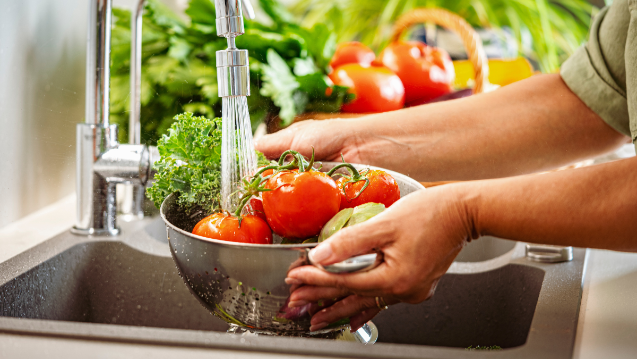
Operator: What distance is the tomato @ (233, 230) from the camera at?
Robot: ~0.710 meters.
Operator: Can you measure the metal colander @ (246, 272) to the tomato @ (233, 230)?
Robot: ~0.044 meters.
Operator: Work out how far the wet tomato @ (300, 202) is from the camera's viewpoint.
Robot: ~0.705 meters.
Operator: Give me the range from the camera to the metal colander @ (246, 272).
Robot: ~0.684 meters.
